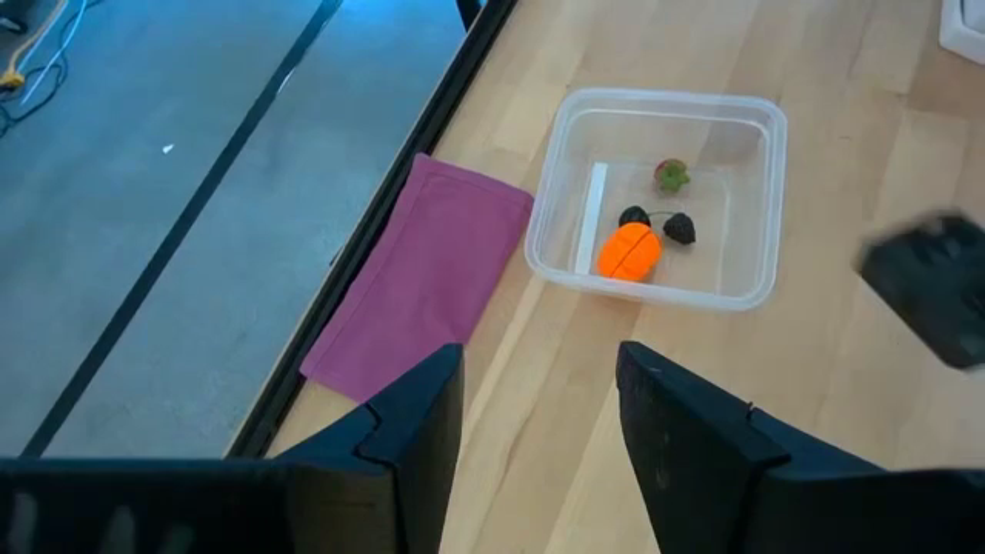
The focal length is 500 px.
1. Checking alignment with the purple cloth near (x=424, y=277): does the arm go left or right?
Left
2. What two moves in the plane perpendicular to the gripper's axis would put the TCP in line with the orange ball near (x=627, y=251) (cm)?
Right: 8.5 cm, down: 5.0 cm
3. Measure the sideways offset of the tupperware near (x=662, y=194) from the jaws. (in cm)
Right: 13.1 cm
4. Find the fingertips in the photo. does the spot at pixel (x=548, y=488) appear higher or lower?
Lower
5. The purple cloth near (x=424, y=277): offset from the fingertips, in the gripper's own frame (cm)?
Left: 7.5 cm, down: 8.9 cm, forward: 31.2 cm
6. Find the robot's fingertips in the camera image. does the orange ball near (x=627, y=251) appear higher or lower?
Higher
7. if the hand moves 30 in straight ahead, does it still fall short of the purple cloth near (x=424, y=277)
No
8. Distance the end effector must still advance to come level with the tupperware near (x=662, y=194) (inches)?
13.1 in
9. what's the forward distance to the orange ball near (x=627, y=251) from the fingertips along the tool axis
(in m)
0.258 m
